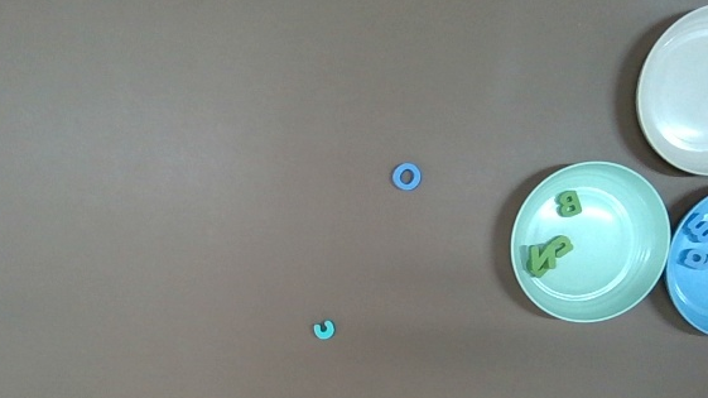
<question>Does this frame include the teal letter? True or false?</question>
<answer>True</answer>
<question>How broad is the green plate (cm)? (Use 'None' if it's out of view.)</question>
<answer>19.5 centimetres</answer>
